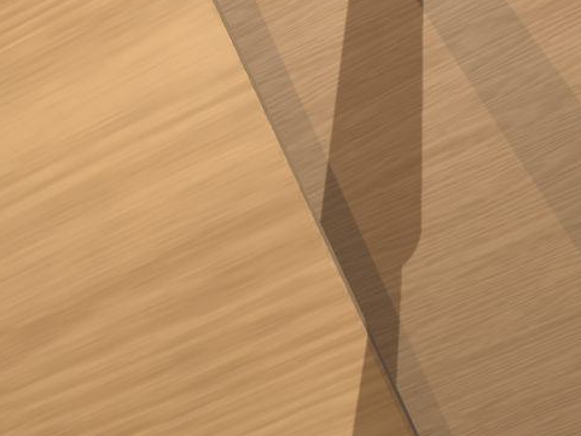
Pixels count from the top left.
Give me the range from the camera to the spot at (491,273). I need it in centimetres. It's about 85.4 cm away.
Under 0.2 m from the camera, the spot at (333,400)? no
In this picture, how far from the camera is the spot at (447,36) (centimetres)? Roughly 80.9 cm from the viewpoint.
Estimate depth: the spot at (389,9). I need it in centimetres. Roughly 80.9 cm from the viewpoint.
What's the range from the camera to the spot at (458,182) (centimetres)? Depth: 83.8 cm.
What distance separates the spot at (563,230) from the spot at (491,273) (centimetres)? Looks like 13.0 cm.
